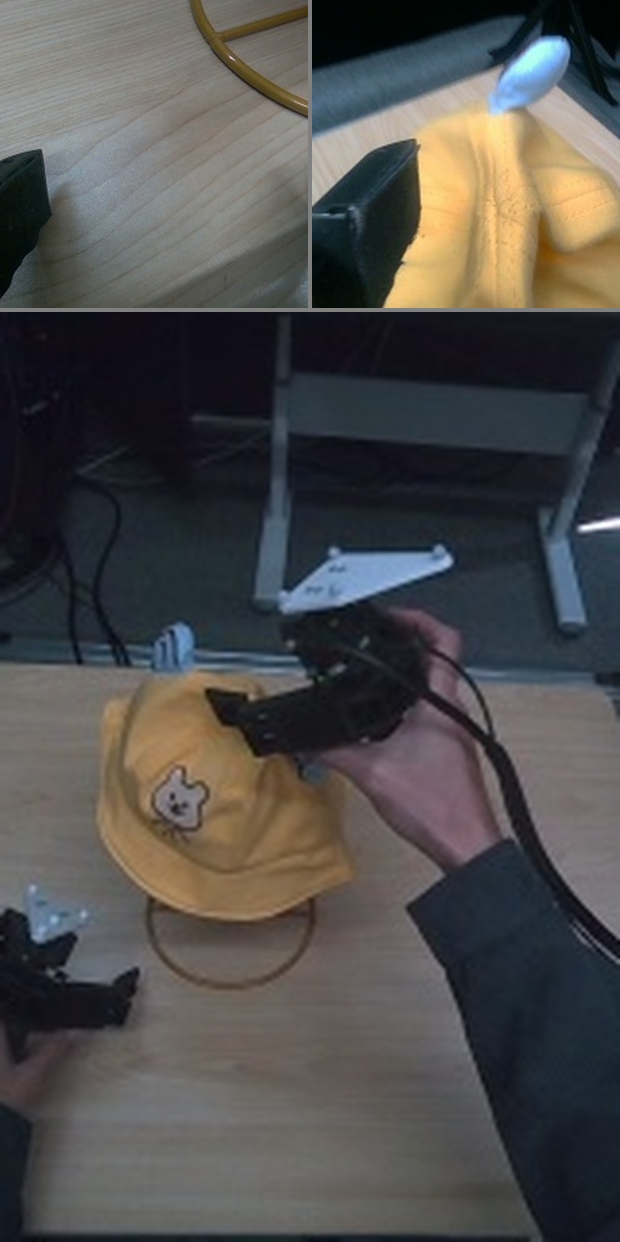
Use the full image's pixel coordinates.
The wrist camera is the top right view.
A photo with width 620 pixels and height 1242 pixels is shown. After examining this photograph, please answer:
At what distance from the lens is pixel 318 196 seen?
0.467 metres

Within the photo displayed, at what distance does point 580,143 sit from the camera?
522 millimetres

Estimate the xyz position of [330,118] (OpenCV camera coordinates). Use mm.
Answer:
(-449, -120, 1369)

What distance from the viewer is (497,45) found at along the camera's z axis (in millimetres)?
1642

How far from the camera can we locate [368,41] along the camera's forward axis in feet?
4.861

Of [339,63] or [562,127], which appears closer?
[562,127]

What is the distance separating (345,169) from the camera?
0.495 metres

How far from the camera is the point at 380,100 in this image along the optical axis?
1417 mm

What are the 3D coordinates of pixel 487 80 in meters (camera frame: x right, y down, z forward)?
(0.035, -0.115, 0.610)

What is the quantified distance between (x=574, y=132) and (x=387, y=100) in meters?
0.992

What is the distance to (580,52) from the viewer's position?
4.988ft

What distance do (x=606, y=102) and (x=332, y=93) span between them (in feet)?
3.387

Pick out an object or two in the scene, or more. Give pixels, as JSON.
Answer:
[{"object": "crown", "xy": [521, 230]}]

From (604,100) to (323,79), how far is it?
1.071 m

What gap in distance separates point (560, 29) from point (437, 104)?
1.087 meters

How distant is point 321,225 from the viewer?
0.071 meters
